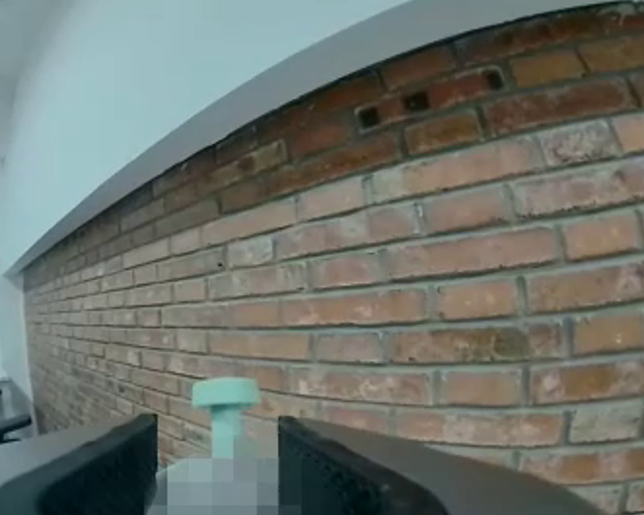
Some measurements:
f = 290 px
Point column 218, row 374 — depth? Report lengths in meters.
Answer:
0.566m
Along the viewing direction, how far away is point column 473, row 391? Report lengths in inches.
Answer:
15.5in
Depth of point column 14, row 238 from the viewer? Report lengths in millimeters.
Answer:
998mm
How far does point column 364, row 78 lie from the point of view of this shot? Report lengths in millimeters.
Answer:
478mm
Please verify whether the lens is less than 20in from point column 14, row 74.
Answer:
no
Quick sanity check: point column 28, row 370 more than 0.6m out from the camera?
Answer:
yes
